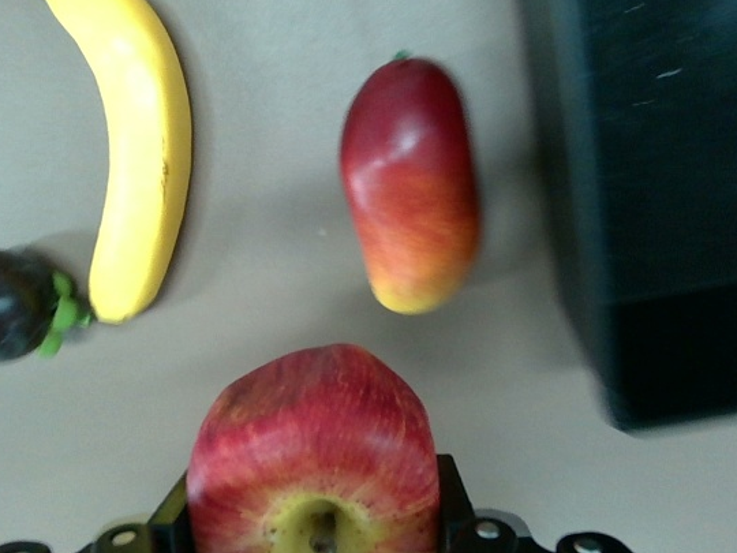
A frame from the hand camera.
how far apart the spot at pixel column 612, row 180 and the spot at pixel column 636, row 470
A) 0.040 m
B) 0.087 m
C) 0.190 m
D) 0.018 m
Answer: C)
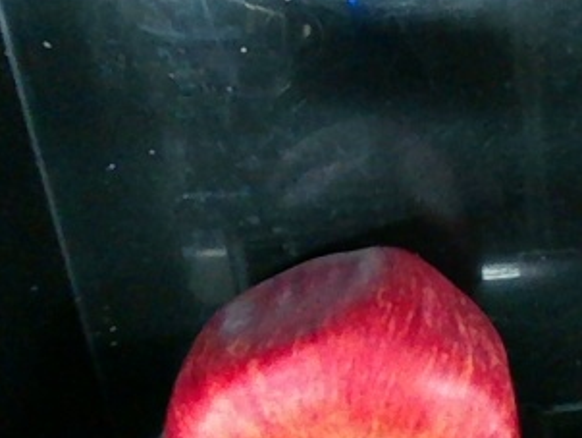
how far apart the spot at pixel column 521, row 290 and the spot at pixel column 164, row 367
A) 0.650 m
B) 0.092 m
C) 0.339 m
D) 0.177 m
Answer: B)
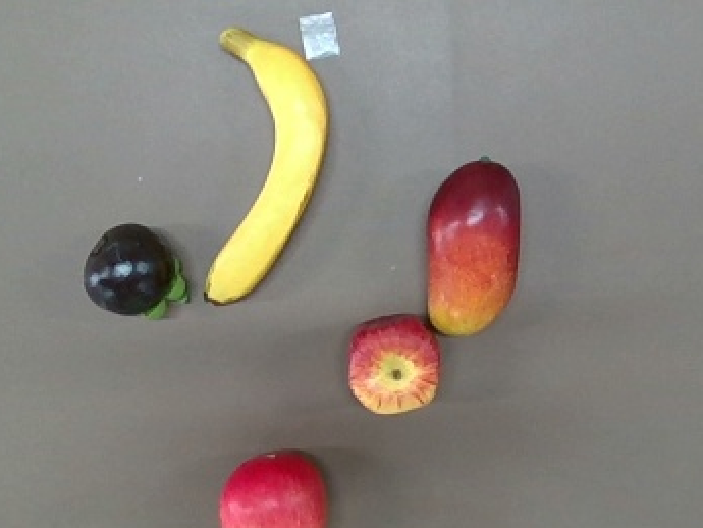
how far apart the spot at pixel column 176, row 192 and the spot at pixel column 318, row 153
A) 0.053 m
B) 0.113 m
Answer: B)
